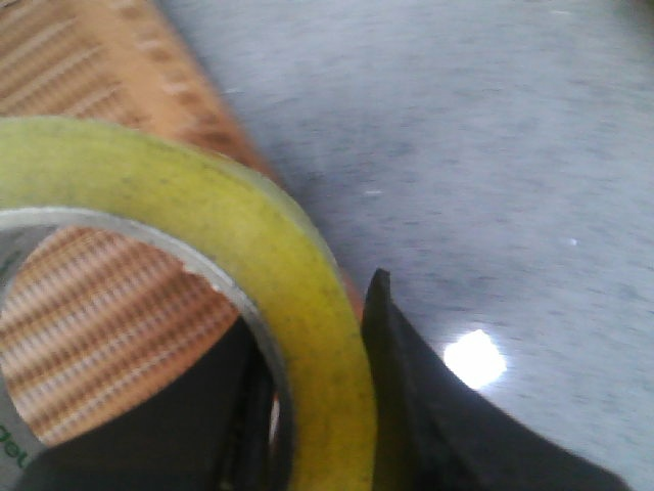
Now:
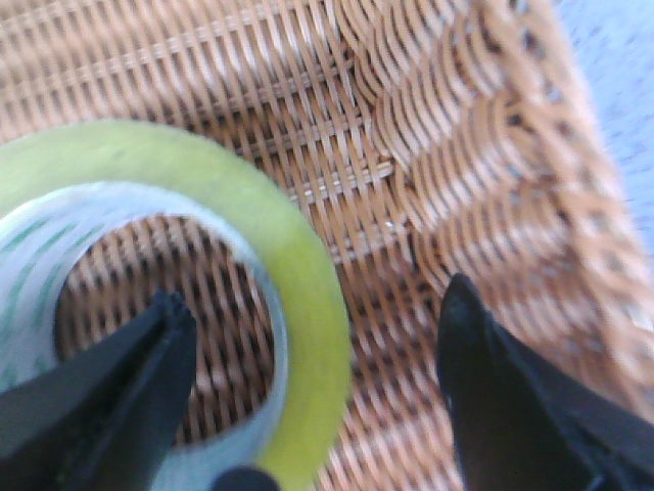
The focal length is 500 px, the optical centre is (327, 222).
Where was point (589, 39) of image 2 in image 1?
[306, 55]
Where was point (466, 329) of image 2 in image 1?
on the gripper
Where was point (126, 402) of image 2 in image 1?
on the gripper
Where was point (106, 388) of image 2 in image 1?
on the gripper
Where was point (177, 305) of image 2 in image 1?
on the gripper
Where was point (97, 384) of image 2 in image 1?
on the gripper
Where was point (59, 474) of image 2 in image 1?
on the gripper
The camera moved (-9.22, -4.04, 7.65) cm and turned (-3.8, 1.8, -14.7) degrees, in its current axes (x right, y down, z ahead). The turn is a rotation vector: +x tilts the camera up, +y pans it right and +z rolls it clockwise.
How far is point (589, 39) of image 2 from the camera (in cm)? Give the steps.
Same point in image 1: (306, 55)
Lens distortion: small
With the camera's turn undone = (306, 55) rotated by (3.8, -1.8, 14.7) degrees = (338, 16)
Shift in x = 338 - 589 = -251 px
Pixels from centre = 338 - 327 = 11 px
Depth = (focal length × move right - pixels from centre × move ahead) / shift = (500 × (-9.22) - 11 × 7.65) / (-251) = (-4610 - 84.15) / (-251) = -4694.15 / (-251) = 18.7 cm
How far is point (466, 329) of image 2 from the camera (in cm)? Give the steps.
Same point in image 1: it moves with the camera, so can't triangulate
Depth ≈ 10.1 cm
